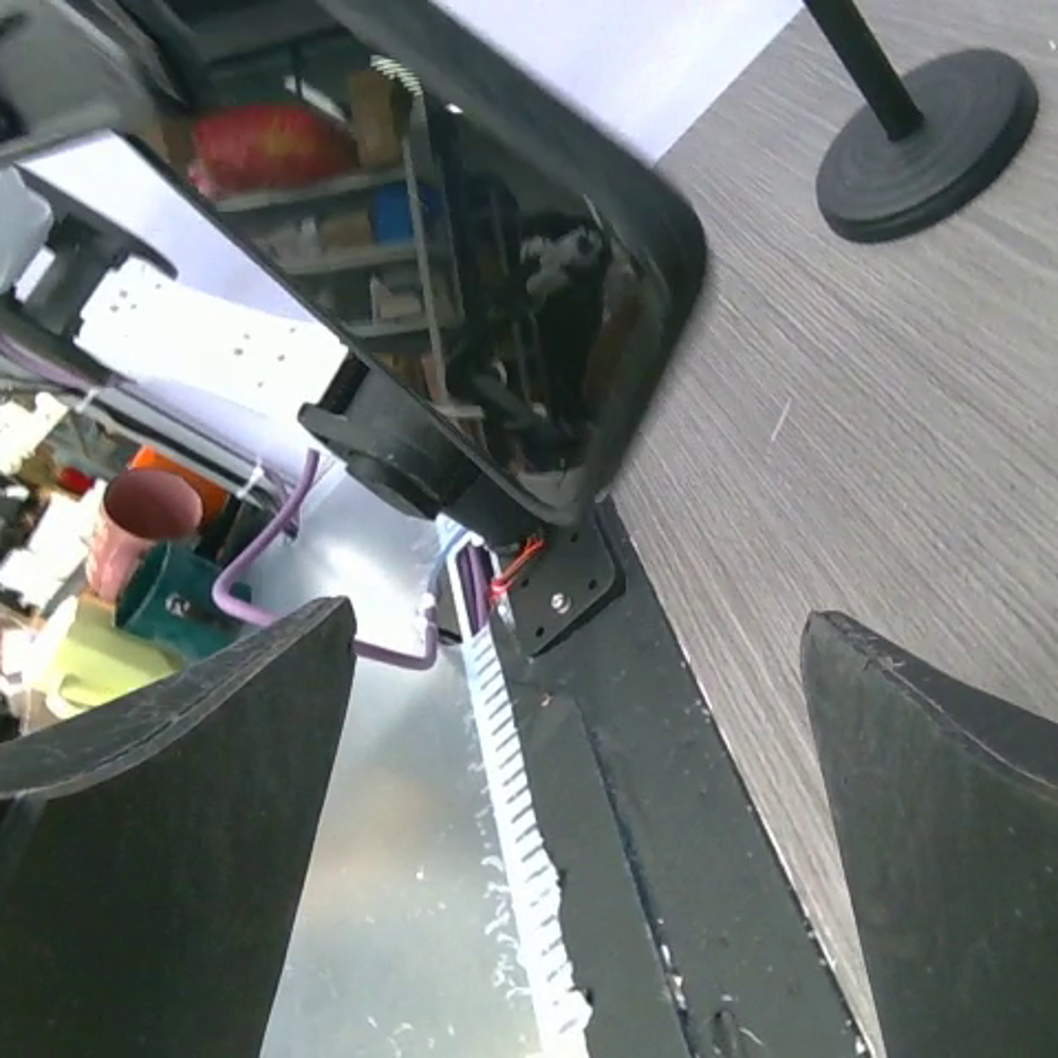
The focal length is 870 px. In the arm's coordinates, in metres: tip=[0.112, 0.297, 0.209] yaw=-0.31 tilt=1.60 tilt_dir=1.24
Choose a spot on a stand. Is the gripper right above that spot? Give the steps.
Stand: pixel (935, 133)
Where the gripper would land: (1013, 910)
Offset right in the picture: about 0.087 m, ignoring height (the point only appears left of the landing spot because of the viewpoint)
Offset up in the picture: about 0.337 m
Picture right, in the arm's axes = (cos(yaw), sin(yaw)) = (cos(-0.31), sin(-0.31)) = (0.952, -0.305)
Picture up, in the arm's axes = (-sin(yaw), cos(yaw)) = (0.305, 0.952)
Move = offset right * picture right + offset up * picture up = 0.087 * (0.952, -0.305) + 0.337 * (0.305, 0.952) = (0.186, 0.294) m
Goal = tip + move = (0.112, 0.297) + (0.186, 0.294) = (0.298, 0.591) m
Distance to move = sqrt(0.186^2 + 0.294^2) = 0.348 m
Lined up (within 0.02 m)? 0.348 >= 0.02, so no
